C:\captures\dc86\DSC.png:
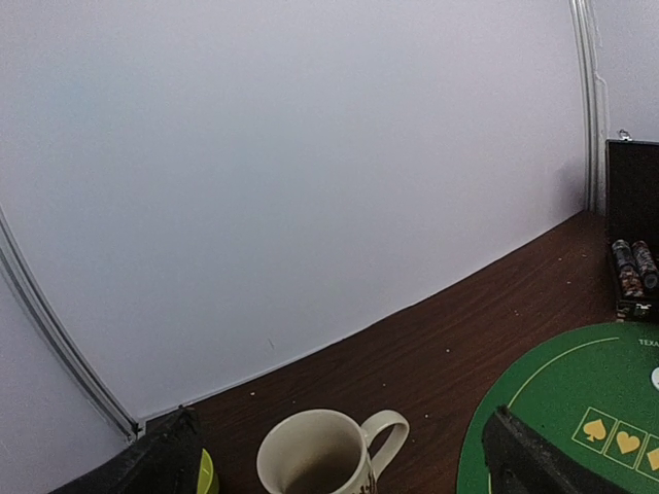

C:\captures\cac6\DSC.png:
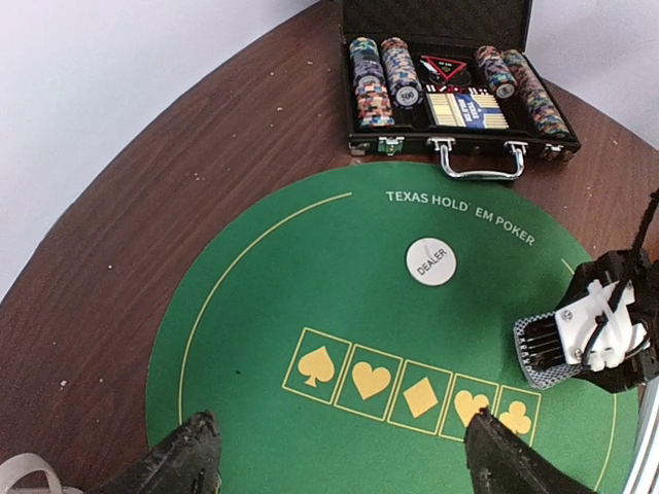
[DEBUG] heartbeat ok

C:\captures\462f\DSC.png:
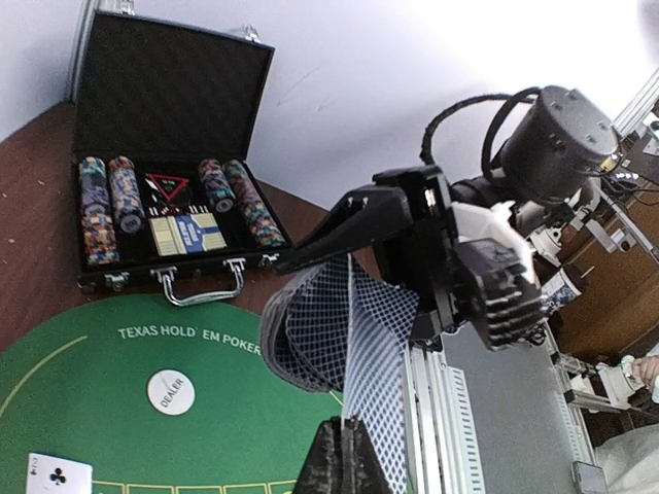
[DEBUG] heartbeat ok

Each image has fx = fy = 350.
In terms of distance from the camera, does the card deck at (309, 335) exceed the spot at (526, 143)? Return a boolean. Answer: False
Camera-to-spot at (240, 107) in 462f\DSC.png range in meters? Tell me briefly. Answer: That's 0.516 meters.
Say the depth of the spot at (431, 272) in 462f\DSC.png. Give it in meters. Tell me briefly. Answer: That's 0.189 meters.
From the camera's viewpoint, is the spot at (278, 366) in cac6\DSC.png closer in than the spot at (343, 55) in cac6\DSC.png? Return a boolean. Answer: True
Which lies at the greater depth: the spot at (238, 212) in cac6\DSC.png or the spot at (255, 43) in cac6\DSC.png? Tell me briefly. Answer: the spot at (255, 43) in cac6\DSC.png
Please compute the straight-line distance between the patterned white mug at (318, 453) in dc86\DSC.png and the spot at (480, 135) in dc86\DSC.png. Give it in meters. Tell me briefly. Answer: My estimate is 0.565 meters.
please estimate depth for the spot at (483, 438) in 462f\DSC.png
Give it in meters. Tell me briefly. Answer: Around 0.462 meters.
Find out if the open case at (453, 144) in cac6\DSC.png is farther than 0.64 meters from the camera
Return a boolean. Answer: False
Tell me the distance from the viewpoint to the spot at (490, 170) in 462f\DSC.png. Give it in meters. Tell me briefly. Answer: Looks like 0.217 meters.
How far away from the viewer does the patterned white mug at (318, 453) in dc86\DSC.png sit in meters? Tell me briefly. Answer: Depth: 0.297 meters.
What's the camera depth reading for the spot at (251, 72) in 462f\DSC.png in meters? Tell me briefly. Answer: Around 0.492 meters.
